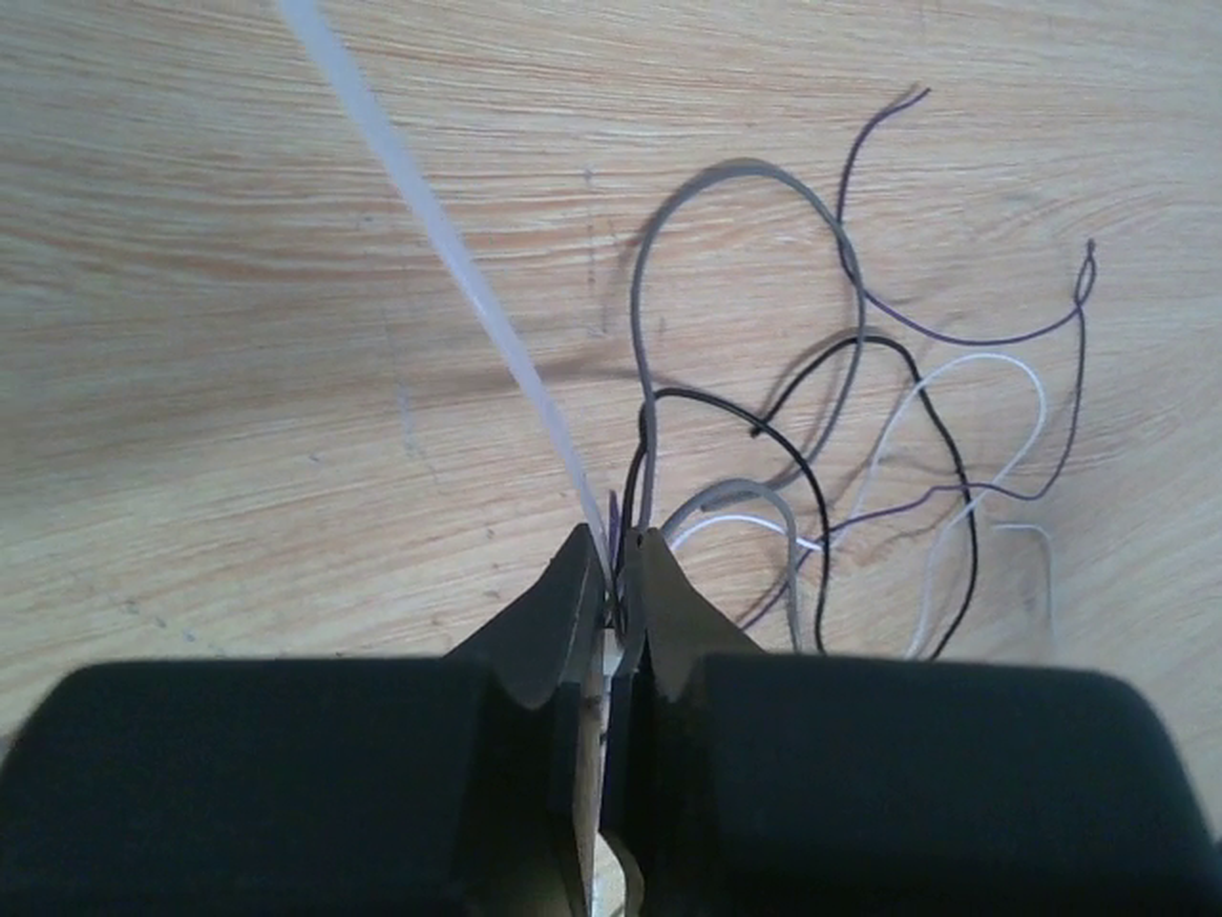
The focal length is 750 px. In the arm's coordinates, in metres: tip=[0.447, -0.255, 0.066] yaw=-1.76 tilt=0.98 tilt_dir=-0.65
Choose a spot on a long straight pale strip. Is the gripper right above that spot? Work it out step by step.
Long straight pale strip: pixel (461, 262)
Where the gripper would land: (461, 521)
Error right in the picture ≈ -0.001 m
Error up in the picture ≈ 0.068 m
Picture right, in the arm's axes = (cos(yaw), sin(yaw)) = (cos(-1.76), sin(-1.76)) = (-0.188, -0.982)
Picture up, in the arm's axes = (-sin(yaw), cos(yaw)) = (0.982, -0.188)
Move = error right · picture right + error up · picture up = -0.001 · (-0.188, -0.982) + 0.068 · (0.982, -0.188) = (0.067, -0.012) m
Goal = tip + move = (0.447, -0.255) + (0.067, -0.012) = (0.514, -0.267) m
Distance to move = √(0.067² + (-0.012)²) = 0.068 m
Lined up (within 0.02 m)? 0.068 ≥ 0.02, so no
